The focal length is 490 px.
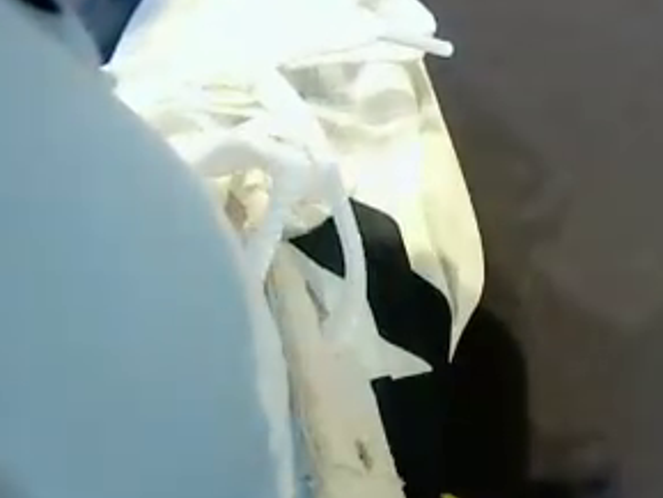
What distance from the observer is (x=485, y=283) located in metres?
0.150

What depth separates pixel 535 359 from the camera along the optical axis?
0.466 feet

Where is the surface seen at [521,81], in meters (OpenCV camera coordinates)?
(0.067, -0.064, 0.161)

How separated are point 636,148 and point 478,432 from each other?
0.118 m

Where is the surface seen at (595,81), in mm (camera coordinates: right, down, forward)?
(96, -68, 156)

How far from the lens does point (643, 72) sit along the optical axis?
15.4cm

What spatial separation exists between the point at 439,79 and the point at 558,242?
73 millimetres

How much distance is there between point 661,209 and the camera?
0.143 meters

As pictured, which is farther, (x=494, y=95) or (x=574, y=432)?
(x=494, y=95)

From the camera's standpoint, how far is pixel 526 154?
0.510ft

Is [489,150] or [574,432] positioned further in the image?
[489,150]

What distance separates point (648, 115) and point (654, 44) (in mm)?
38

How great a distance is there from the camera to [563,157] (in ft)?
0.502

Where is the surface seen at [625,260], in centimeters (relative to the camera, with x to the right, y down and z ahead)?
(9.9, 0.1, 14.2)

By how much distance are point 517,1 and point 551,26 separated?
1.8cm

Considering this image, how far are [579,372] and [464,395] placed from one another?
0.039 m

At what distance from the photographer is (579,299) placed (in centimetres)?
14.3

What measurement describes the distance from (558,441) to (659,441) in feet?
0.127

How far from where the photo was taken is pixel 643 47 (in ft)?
0.511

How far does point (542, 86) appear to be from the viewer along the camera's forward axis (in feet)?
0.523
